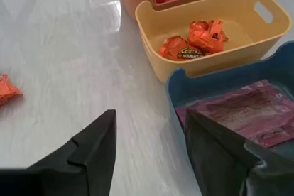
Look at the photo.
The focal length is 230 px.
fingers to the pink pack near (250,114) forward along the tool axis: 0.109 m
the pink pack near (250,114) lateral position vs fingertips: Right 0.107 m
